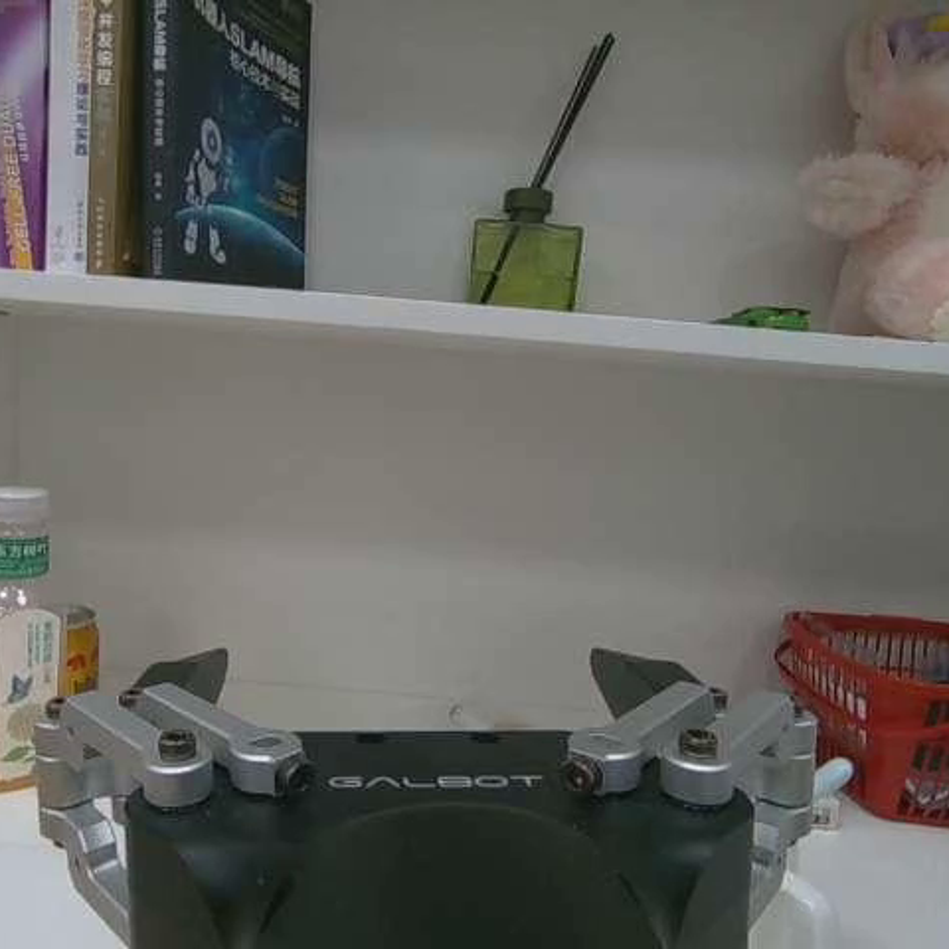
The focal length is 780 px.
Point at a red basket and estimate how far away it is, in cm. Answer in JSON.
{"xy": [918, 736], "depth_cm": 54.8}
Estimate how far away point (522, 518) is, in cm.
71.2
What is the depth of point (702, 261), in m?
0.678
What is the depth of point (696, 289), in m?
0.682
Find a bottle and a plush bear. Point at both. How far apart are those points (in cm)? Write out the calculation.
Bottle: pixel (14, 637), depth ≈ 50.8 cm
Plush bear: pixel (914, 196), depth ≈ 57.2 cm
Gap in the image plane ≈ 71.1 cm
Depth gap = 57.2 - 50.8 = 6.4 cm
Straight-line distance = √(gap in the image plane² + depth gap²) = √(71.1² + 6.4²) = 71.4 cm
